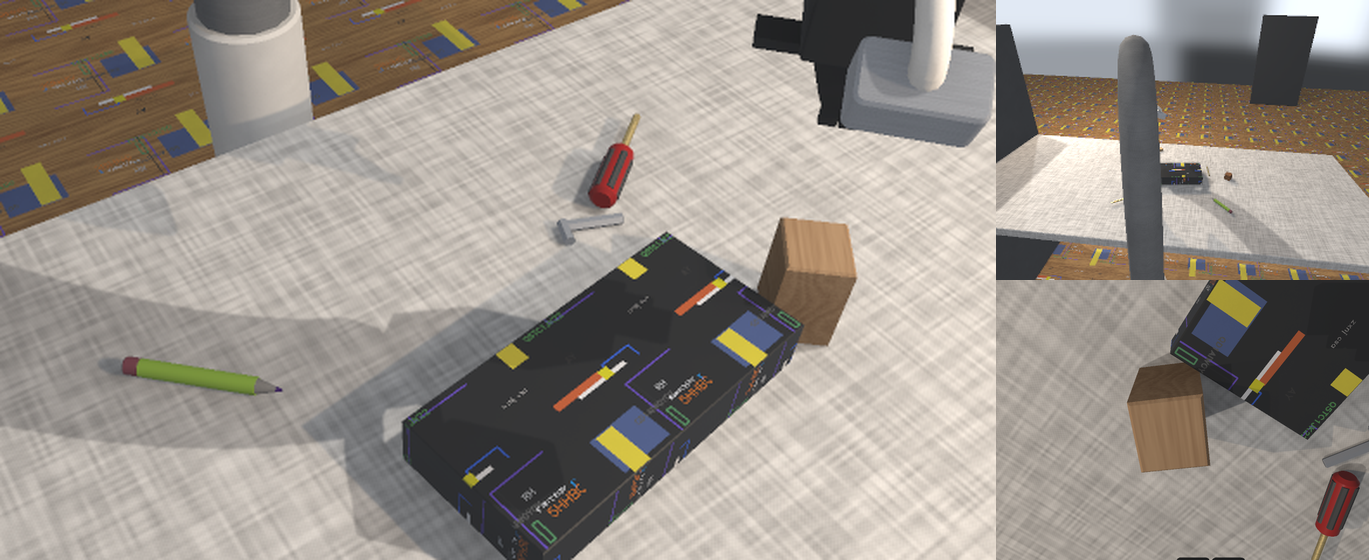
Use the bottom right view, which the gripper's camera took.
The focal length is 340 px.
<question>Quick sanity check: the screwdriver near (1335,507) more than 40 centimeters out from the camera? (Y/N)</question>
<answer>N.</answer>
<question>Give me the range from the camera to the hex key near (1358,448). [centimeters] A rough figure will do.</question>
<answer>Approximately 25 centimeters.</answer>
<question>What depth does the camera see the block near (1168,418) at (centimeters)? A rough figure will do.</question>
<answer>Approximately 18 centimeters.</answer>
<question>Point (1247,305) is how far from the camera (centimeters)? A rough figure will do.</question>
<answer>Approximately 18 centimeters.</answer>
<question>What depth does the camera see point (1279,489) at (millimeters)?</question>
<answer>Approximately 277 millimeters.</answer>
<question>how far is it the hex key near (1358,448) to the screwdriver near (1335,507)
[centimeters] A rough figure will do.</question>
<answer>Approximately 5 centimeters.</answer>
